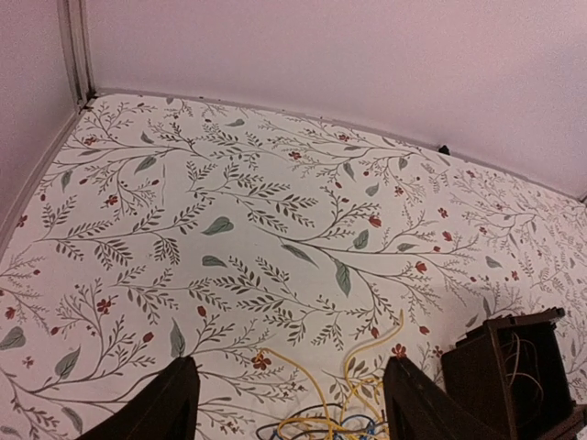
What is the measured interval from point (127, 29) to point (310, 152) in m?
0.317

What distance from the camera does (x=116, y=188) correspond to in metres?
0.295

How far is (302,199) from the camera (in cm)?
34.3

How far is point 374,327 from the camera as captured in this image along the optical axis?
0.269m

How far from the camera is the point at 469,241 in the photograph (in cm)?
37.0

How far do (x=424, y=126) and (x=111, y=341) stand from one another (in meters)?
0.528

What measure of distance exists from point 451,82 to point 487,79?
6.6 centimetres

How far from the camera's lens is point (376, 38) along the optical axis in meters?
0.371

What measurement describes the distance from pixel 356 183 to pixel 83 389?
14.11 inches

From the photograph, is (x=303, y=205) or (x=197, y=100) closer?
(x=303, y=205)

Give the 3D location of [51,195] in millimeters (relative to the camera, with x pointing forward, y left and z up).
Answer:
(267, 255, 22)

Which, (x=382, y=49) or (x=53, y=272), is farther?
(x=382, y=49)

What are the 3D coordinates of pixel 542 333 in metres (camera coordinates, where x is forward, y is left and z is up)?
(0.263, -0.292, -0.136)

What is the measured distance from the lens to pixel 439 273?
325 mm

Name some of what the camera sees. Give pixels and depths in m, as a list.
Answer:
- flowered table (229, 229): 0.298 m
- black tray (500, 367): 0.184 m

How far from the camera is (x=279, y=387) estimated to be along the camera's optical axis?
220mm

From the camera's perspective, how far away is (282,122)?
0.422 metres

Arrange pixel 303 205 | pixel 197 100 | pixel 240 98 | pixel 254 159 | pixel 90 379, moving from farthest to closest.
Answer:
pixel 240 98 → pixel 197 100 → pixel 254 159 → pixel 303 205 → pixel 90 379
